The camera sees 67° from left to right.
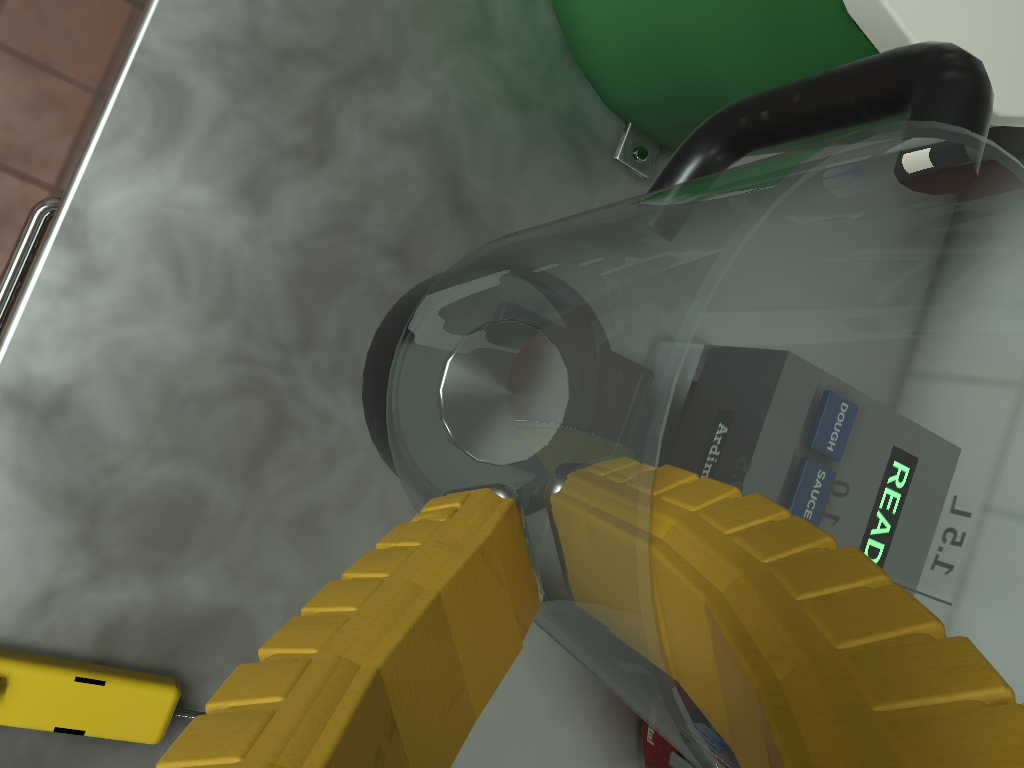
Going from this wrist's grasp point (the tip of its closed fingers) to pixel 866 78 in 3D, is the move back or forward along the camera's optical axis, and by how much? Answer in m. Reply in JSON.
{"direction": "forward", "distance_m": 0.041}

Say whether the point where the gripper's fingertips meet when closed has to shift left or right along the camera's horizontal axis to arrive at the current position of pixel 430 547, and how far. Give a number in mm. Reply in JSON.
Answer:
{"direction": "left", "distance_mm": 22}

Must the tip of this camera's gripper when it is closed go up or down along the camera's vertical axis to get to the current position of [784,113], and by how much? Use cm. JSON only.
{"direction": "up", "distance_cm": 11.4}

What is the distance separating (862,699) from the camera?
0.076m

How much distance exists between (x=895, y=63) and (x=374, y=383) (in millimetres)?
198

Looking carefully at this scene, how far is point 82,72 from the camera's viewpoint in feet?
3.711

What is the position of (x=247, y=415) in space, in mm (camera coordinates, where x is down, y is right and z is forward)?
(17, -144, 418)

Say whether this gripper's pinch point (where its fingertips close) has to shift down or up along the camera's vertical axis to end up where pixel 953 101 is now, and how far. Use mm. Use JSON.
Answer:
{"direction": "up", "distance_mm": 99}

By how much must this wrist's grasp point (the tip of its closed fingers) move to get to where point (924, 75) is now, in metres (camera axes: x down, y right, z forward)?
(-0.109, 0.094, 0.024)

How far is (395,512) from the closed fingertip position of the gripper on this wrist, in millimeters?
311

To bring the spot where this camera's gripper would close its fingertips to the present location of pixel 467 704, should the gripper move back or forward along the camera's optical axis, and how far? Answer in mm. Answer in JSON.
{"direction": "back", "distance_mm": 36}

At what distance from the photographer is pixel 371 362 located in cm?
30.1

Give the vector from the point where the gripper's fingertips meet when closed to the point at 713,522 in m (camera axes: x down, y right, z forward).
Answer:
(-0.011, 0.024, -0.045)

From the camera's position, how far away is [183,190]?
1.290 ft

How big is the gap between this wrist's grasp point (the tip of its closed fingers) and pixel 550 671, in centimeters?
39.8

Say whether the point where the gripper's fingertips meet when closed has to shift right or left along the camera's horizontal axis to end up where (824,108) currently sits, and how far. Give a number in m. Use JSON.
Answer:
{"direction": "right", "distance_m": 0.082}

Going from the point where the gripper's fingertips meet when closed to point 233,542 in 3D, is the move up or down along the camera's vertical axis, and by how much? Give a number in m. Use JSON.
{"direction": "down", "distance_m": 0.054}

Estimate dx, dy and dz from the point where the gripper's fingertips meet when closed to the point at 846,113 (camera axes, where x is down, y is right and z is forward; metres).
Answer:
(-0.109, 0.087, 0.050)
